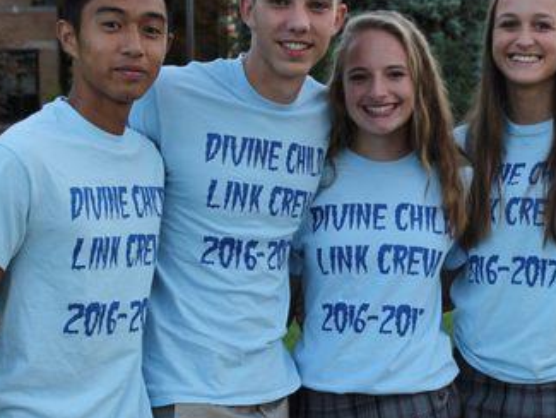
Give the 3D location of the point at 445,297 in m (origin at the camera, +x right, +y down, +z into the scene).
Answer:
(0.49, 0.26, 3.35)

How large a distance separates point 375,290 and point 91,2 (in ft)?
3.37

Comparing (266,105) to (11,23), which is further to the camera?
(11,23)

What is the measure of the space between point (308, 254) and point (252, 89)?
0.47 metres

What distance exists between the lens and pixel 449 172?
3099 mm

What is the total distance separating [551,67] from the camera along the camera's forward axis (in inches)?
121

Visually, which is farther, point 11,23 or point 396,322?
point 11,23

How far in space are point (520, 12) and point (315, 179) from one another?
0.71 meters

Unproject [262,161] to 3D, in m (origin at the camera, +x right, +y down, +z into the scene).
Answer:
(-0.04, -0.12, 3.00)

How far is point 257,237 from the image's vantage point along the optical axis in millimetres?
2947

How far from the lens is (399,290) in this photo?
3.02 m

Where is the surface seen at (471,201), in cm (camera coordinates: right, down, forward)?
(52, -2, 309)

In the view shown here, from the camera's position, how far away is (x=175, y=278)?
2918 millimetres

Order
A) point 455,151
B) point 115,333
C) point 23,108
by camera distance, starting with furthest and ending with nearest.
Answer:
point 23,108 > point 455,151 > point 115,333

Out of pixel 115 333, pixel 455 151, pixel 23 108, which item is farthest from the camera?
pixel 23 108

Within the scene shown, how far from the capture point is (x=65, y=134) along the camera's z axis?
8.70ft

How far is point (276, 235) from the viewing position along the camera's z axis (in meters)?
2.99

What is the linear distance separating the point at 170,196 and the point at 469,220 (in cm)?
80

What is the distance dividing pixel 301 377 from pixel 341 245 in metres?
0.37

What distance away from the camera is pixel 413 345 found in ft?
9.92

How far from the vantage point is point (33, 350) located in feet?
8.47

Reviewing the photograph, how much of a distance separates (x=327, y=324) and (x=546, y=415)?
62 cm

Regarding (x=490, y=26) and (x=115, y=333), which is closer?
(x=115, y=333)
